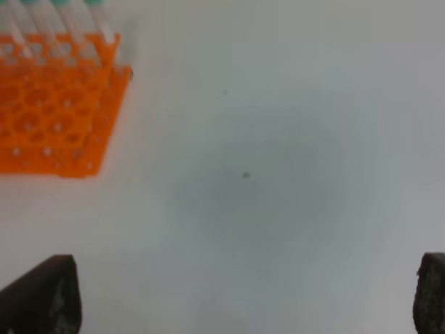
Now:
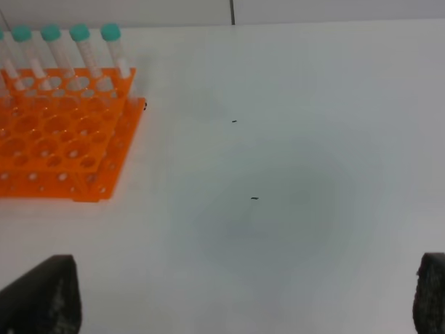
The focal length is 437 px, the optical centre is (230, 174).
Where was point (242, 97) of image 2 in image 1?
[233, 64]
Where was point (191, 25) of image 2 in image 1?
out of view
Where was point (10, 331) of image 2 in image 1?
on the gripper
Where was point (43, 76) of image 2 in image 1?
[24, 42]
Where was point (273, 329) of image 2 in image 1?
[266, 307]
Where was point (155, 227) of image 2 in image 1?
[145, 203]
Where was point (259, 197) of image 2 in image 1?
[250, 174]
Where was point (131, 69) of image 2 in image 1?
[115, 35]
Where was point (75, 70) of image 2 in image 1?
[56, 35]
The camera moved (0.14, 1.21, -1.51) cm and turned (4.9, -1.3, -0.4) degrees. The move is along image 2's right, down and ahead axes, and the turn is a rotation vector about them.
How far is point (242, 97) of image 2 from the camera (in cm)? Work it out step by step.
In image 1: (233, 64)
Lens distortion: small
Without the rotation = (233, 64) rotated by (-4.9, 1.3, 0.4) degrees = (243, 103)
Parallax in y = 103 − 97 = 6 px, too small to triangulate
Depth ≈ 59.1 cm
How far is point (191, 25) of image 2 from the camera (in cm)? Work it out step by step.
In image 1: out of view, so can't triangulate
Depth ≈ 73.0 cm
